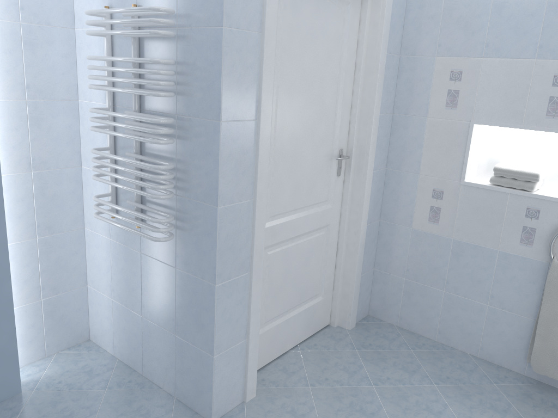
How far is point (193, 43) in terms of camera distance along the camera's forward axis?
71.7 inches

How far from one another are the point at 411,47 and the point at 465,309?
1.55 meters

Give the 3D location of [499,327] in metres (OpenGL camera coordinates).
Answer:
(1.24, -0.66, -2.71)

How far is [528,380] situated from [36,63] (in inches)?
117

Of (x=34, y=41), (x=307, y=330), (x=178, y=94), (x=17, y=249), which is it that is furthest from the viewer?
(x=307, y=330)

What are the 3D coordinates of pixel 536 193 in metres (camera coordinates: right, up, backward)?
(1.33, 0.08, -2.49)

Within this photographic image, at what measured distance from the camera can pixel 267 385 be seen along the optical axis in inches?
96.3

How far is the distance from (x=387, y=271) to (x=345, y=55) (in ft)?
4.51

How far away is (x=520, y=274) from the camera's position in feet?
8.51

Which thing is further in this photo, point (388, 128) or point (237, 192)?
point (388, 128)

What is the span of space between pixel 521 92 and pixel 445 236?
0.88 meters

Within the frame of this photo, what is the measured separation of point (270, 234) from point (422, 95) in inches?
48.1

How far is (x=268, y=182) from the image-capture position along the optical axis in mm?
2297

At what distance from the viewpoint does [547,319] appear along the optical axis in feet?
8.11

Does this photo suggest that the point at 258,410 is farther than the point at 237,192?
Yes

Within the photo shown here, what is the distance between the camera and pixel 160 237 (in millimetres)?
2161

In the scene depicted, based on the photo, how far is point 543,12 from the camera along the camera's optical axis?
2.32 metres

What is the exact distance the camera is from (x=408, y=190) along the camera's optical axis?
9.56ft

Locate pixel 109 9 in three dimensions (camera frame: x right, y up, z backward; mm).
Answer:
(-660, 779, -1886)

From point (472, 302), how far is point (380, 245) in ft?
2.09

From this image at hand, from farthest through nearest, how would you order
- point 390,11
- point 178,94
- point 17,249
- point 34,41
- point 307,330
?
point 307,330 > point 390,11 > point 17,249 > point 34,41 > point 178,94

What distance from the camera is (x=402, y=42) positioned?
2781mm

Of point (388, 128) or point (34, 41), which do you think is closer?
point (34, 41)
